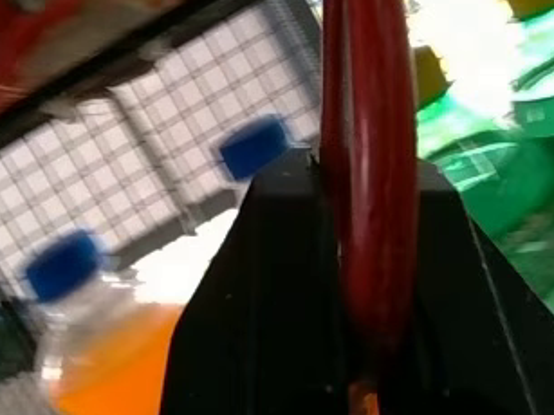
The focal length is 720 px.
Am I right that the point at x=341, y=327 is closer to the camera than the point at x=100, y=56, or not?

Yes

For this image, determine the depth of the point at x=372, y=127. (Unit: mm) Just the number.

61

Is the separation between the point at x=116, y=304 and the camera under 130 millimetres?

No

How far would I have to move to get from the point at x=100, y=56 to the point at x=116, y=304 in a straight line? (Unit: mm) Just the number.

140

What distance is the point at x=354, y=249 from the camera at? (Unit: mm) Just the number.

65

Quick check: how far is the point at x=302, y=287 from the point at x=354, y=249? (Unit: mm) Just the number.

6

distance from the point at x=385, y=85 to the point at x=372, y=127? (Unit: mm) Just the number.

4

